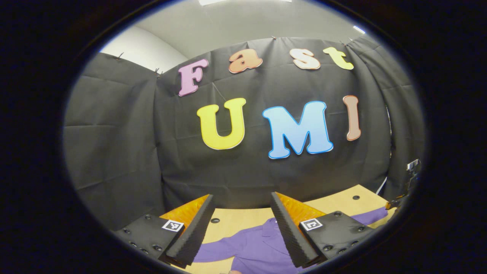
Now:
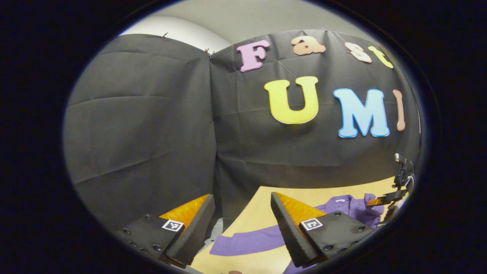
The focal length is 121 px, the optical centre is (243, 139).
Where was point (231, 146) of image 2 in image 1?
[172, 171]
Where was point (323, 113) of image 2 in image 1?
[253, 136]
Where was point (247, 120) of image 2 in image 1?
[181, 146]
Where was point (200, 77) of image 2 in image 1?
[145, 102]
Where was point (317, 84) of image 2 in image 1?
[245, 106]
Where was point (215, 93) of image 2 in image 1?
[157, 118]
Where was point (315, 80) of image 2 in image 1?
[243, 101]
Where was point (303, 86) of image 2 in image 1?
[230, 109]
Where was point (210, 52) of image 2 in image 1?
[159, 72]
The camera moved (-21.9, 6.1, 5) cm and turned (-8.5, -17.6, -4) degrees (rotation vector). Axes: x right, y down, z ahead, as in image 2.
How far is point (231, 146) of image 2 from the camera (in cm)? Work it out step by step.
In image 1: (172, 171)
Lens distortion: too large to triangulate
Depth ≈ 99.2 cm
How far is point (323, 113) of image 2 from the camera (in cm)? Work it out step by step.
In image 1: (253, 136)
Lens distortion: too large to triangulate
Depth ≈ 59.7 cm
